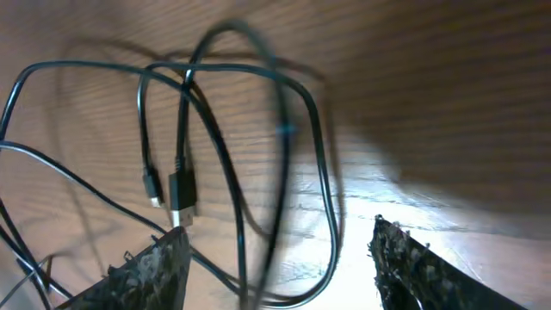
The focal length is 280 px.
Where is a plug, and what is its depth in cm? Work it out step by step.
Position in the image: (182, 177)
Edge pixels: (171, 199), (196, 197)
Size in pixels = √((196 - 171)² + (199 - 197)²) = 25 px
True size ≈ 1.5 cm
Distance from the camera = focal length · true size / size in pixels = 280 · 1.5 / 25 = 16.8 cm
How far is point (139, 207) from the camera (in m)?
0.199
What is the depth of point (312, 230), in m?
0.138
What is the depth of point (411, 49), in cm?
10.3
